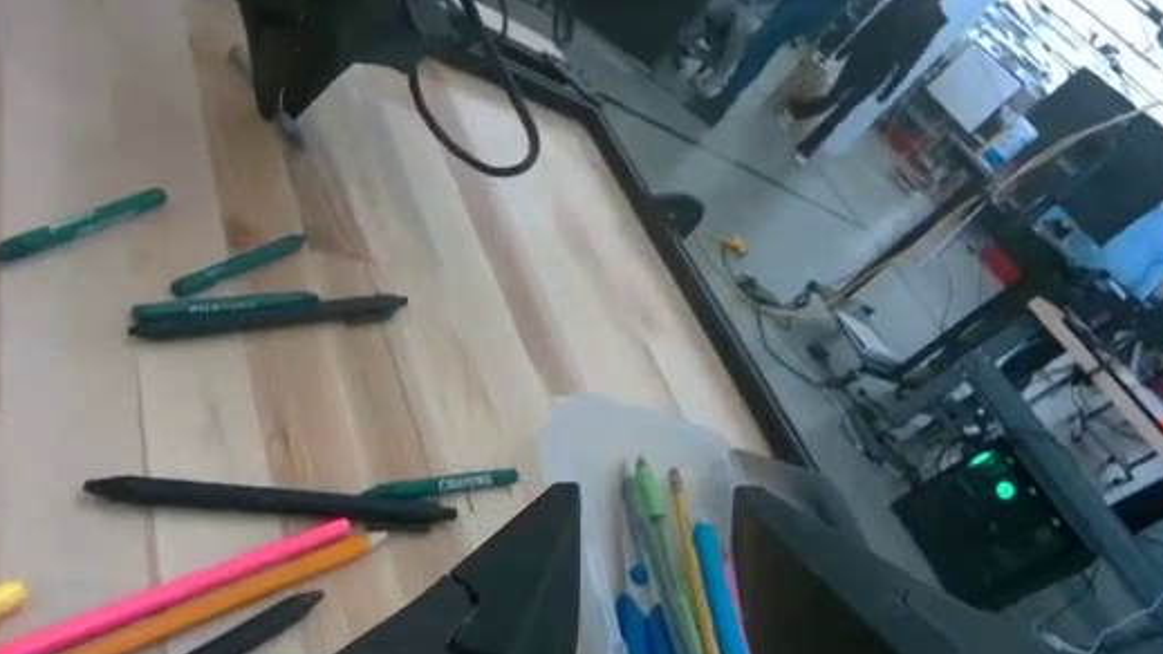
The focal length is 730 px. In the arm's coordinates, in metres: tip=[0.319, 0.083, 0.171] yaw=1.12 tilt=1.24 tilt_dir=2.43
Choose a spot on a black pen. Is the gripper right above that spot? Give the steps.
Black pen: pixel (375, 514)
Where the gripper would land: below the picture
Error right in the picture ≈ 0.019 m
Error up in the picture ≈ 0.117 m
Picture right, in the arm's axes = (cos(yaw), sin(yaw)) = (cos(1.12), sin(1.12)) = (0.436, 0.900)
Picture up, in the arm's axes = (-sin(yaw), cos(yaw)) = (-0.900, 0.436)
Move = error right × picture right + error up × picture up = 0.019 × (0.436, 0.900) + 0.117 × (-0.900, 0.436) = (-0.097, 0.068) m
New position = tip + move = (0.319, 0.083) + (-0.097, 0.068) = (0.222, 0.151) m
Length of the move = √((-0.097)² + 0.068²) = 0.118 m
Lined up (within 0.02 m)? 0.118 ≥ 0.02, so no
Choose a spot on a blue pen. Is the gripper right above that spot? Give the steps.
Blue pen: pixel (704, 536)
Where the gripper would land: below the picture
Error right in the picture ≈ 0.203 m
Error up in the picture ≈ 0.171 m
Picture right, in the arm's axes = (cos(yaw), sin(yaw)) = (cos(1.12), sin(1.12)) = (0.436, 0.900)
Picture up, in the arm's axes = (-sin(yaw), cos(yaw)) = (-0.900, 0.436)
Move = error right × picture right + error up × picture up = 0.203 × (0.436, 0.900) + 0.171 × (-0.900, 0.436) = (-0.065, 0.257) m
New position = tip + move = (0.319, 0.083) + (-0.065, 0.257) = (0.254, 0.340) m
Length of the move = √((-0.065)² + 0.257²) = 0.265 m
Lined up (within 0.02 m)? 0.265 ≥ 0.02, so no
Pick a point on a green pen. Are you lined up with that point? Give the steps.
Green pen: pixel (90, 222)
Where the gripper would land: below the picture
Error right in the picture ≈ -0.132 m
Error up in the picture ≈ 0.204 m
Picture right, in the arm's axes = (cos(yaw), sin(yaw)) = (cos(1.12), sin(1.12)) = (0.436, 0.900)
Picture up, in the arm's axes = (-sin(yaw), cos(yaw)) = (-0.900, 0.436)
Move = error right × picture right + error up × picture up = -0.132 × (0.436, 0.900) + 0.204 × (-0.900, 0.436) = (-0.241, -0.030) m
New position = tip + move = (0.319, 0.083) + (-0.241, -0.030) = (0.078, 0.053) m
Length of the move = √((-0.241)² + (-0.030)²) = 0.243 m
Lined up (within 0.02 m)? 0.243 ≥ 0.02, so no
